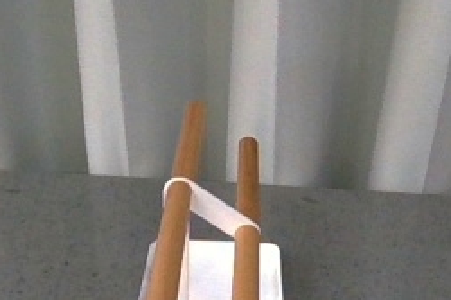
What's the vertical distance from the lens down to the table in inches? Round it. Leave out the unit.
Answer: 13
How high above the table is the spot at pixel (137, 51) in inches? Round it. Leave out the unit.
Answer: 5
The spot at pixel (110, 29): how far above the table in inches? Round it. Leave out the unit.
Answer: 6
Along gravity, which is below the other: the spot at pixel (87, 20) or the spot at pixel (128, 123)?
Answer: spot at pixel (128, 123)
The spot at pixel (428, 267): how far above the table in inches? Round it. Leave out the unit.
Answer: 0
